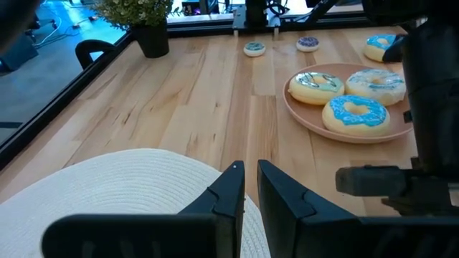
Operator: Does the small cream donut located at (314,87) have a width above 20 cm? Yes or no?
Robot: No.
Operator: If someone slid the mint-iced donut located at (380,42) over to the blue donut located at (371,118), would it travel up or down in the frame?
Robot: Down.
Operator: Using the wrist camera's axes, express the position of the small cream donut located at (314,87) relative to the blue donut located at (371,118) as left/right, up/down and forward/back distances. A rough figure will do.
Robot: Left by 5 cm, up by 5 cm, forward by 6 cm.
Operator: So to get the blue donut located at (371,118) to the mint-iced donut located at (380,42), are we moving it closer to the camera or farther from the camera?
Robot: Farther.
